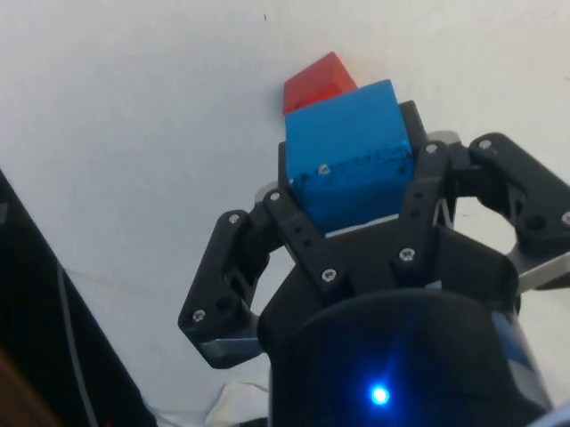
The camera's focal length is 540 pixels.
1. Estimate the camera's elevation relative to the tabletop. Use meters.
It's 0.431m up.
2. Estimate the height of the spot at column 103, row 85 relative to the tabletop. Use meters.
Its height is 0.000m.
